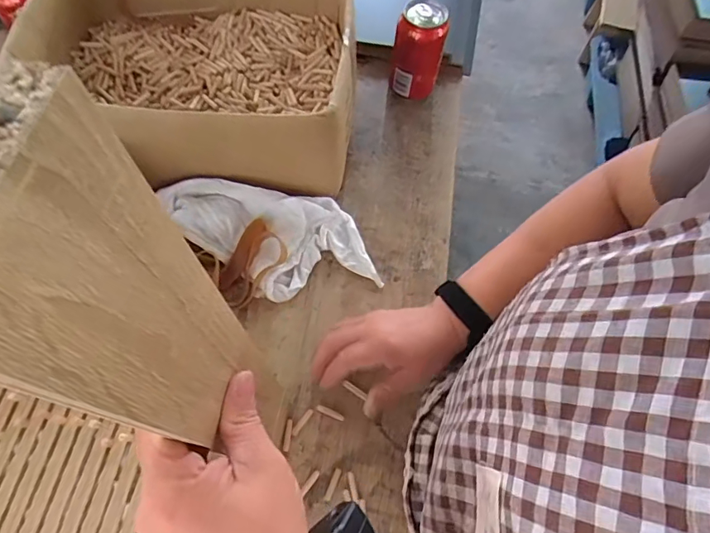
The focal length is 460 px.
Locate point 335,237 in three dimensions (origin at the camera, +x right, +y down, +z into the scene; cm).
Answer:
(-2.3, -3.4, 53.5)

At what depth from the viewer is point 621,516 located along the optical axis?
0.178m

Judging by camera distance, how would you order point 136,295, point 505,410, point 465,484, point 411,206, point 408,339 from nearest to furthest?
point 136,295 → point 505,410 → point 465,484 → point 408,339 → point 411,206

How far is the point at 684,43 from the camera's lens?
3.943ft

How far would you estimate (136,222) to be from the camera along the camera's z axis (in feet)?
0.456

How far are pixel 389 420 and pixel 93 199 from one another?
1.321 feet

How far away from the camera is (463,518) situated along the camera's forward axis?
10.78 inches

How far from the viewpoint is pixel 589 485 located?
0.191 meters

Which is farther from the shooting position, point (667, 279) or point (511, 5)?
point (511, 5)

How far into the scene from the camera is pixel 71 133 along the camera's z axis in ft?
0.349

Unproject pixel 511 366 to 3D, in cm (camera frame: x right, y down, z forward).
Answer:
(8.4, 5.4, 25.0)

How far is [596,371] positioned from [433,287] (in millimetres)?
318

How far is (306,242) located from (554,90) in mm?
1376

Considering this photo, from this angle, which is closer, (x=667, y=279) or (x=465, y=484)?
(x=667, y=279)

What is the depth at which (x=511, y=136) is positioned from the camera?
1.503 metres

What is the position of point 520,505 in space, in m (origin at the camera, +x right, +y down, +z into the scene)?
(0.077, 0.111, 0.217)

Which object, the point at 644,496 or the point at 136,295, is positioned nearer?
the point at 136,295

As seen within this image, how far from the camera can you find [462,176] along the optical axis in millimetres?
1485

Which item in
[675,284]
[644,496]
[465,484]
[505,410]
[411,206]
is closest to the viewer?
[644,496]

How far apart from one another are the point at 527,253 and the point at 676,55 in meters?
1.163

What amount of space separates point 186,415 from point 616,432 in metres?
0.181

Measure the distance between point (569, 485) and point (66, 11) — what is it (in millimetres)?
683

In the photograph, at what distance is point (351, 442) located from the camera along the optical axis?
1.498ft
